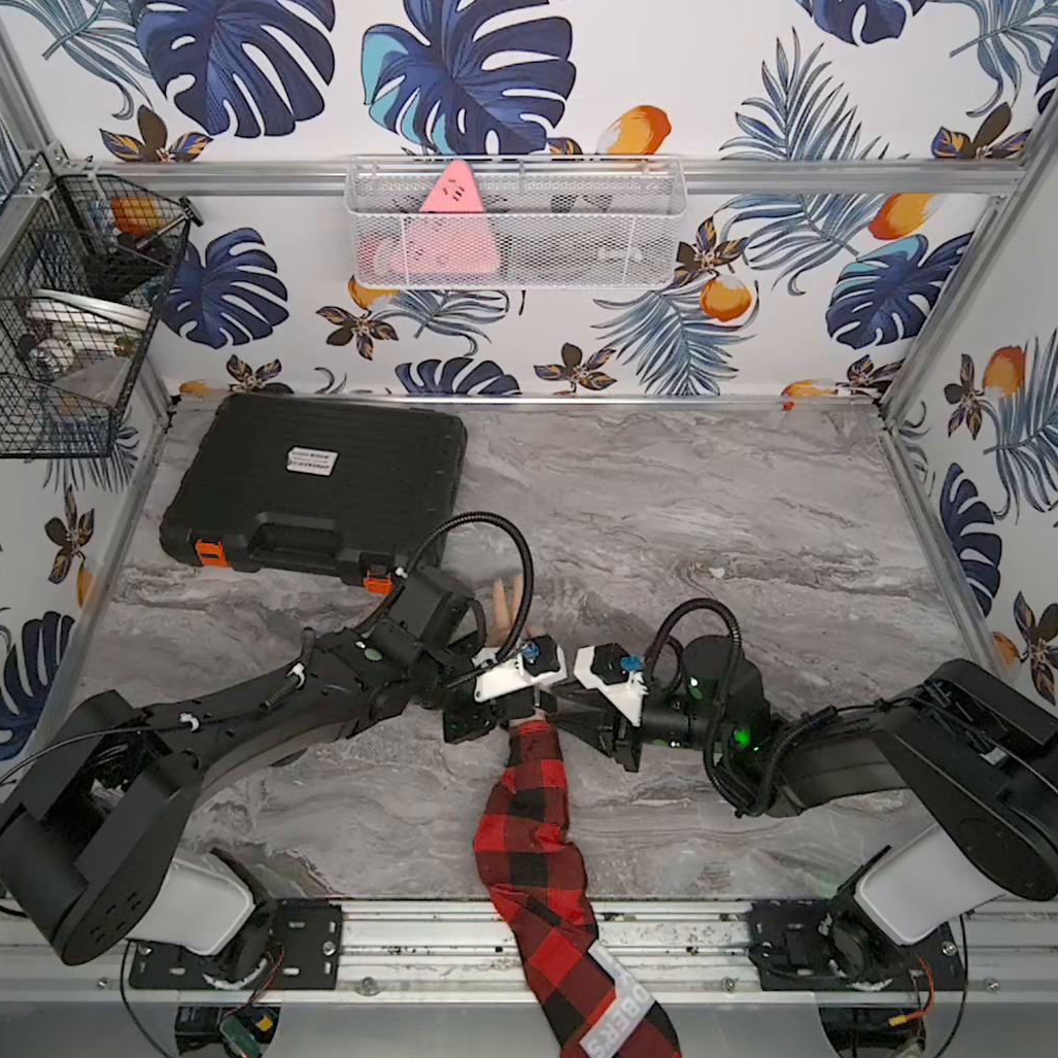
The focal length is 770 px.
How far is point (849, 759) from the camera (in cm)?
58.3
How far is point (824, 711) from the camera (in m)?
0.631
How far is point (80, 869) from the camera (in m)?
0.432
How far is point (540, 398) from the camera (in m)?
1.289
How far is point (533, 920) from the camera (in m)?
0.757
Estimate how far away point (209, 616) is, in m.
0.998
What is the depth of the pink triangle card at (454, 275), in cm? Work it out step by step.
Physical size ~ 10.0 cm
Edges: (412, 275), (496, 275)
Apparent size = 496 - 412 = 84 px
Depth = focal length * physical size / apparent size = 770 * 10.0 / 84 = 91.7 cm
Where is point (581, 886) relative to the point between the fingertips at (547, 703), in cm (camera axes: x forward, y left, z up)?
-7.1, -2.9, -16.5
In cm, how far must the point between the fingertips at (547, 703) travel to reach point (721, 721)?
20.3
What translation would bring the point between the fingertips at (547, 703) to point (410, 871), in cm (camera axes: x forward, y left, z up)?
-3.7, 14.7, -16.6
